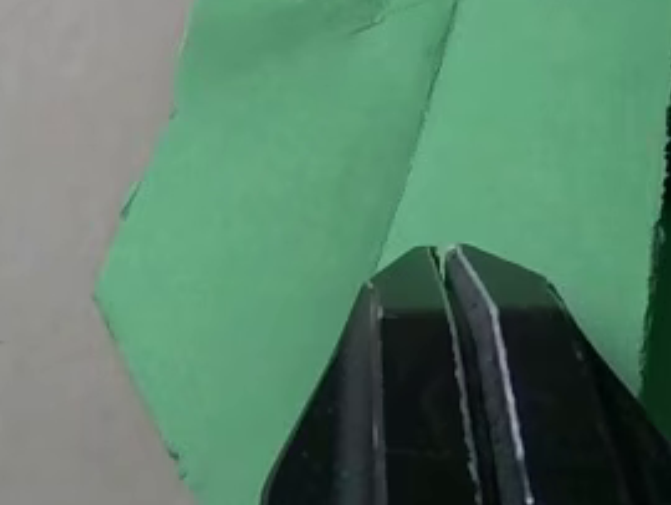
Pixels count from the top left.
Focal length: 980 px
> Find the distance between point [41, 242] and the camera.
12.9 centimeters
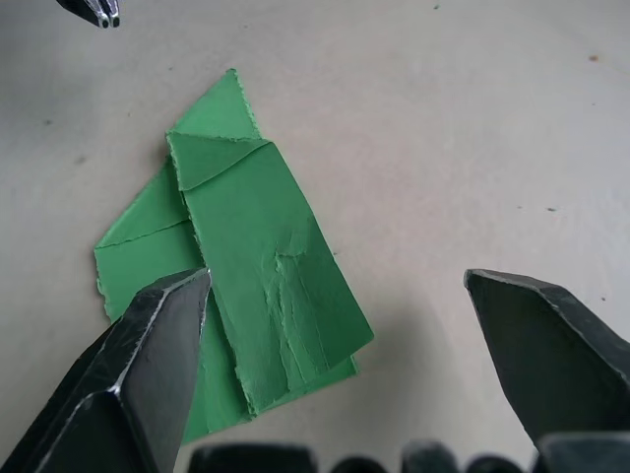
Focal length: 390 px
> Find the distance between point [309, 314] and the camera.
11.5 centimeters
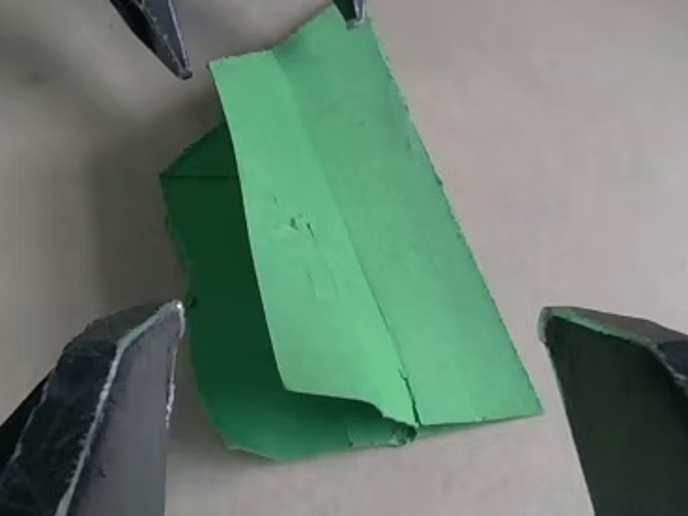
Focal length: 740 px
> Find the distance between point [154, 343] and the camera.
8.9 centimeters
